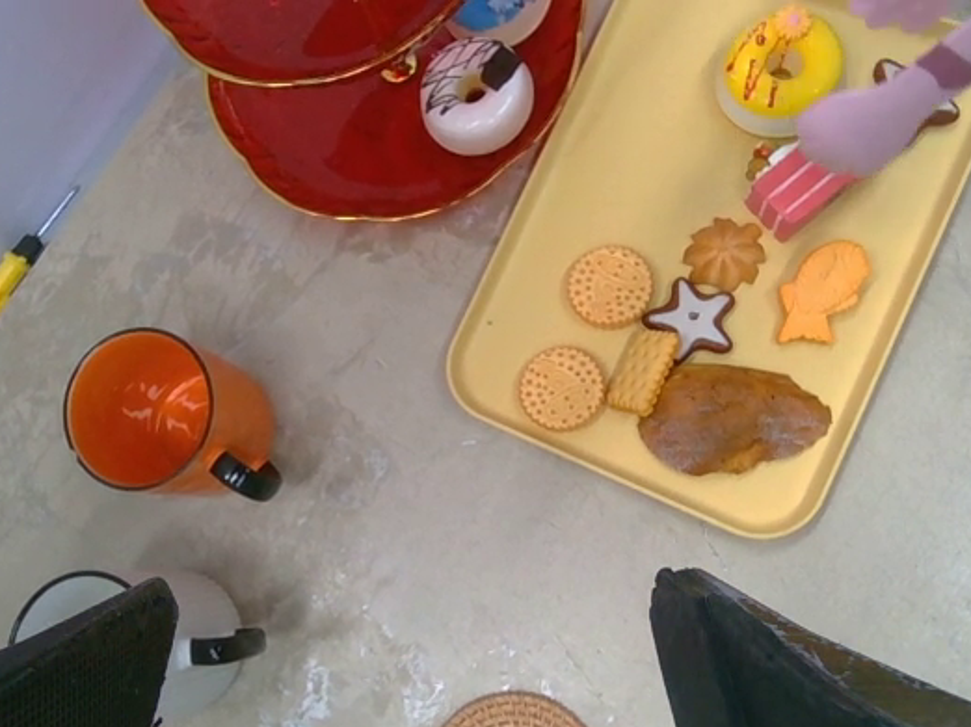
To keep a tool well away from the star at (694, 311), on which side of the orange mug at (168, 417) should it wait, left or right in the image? left
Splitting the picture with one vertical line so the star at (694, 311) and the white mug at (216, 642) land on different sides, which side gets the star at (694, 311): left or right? right
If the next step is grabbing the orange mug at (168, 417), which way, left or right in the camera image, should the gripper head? left
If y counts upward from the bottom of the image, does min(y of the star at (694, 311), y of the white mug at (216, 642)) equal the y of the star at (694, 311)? no
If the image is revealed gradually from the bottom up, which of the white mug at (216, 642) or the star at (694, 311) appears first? the white mug
